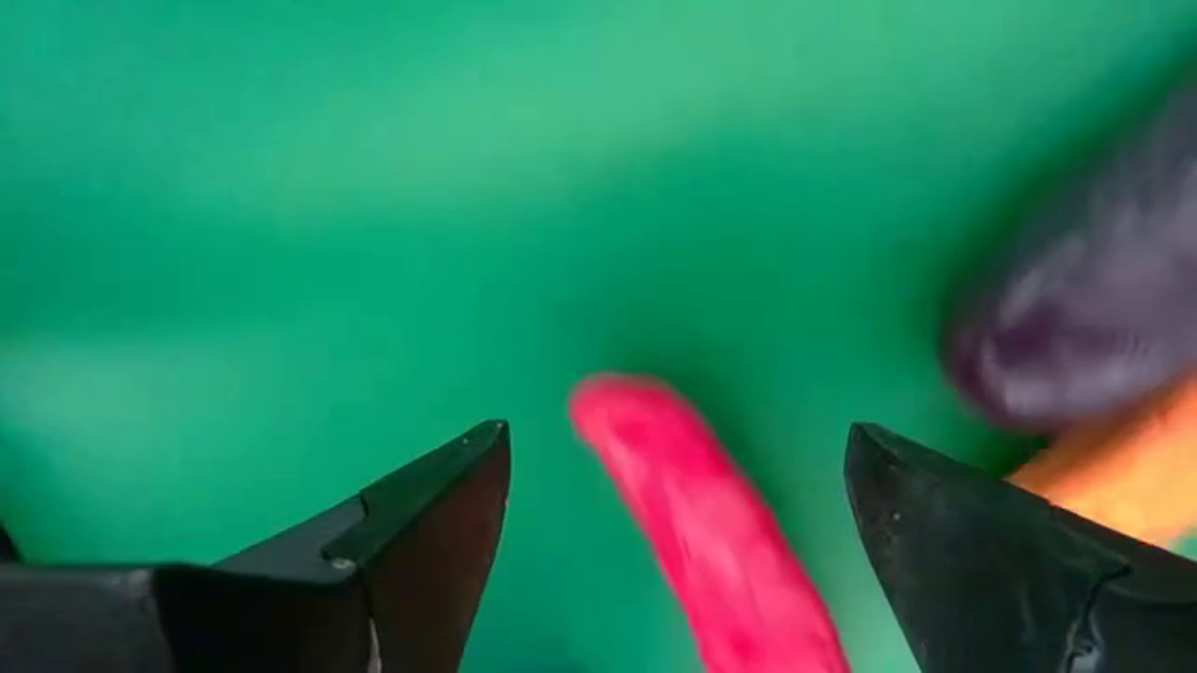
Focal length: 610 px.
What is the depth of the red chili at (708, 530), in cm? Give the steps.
Actual size ≈ 3.2 cm
Endpoints: (657, 558), (761, 502)
Size in pixels = √((761 − 657)² + (558 − 502)²) = 118 px
Distance = focal length × actual size / size in pixels = 610 × 3.2 / 118 = 16.5 cm
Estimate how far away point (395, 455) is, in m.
0.192
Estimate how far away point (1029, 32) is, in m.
0.143
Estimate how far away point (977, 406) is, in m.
0.135
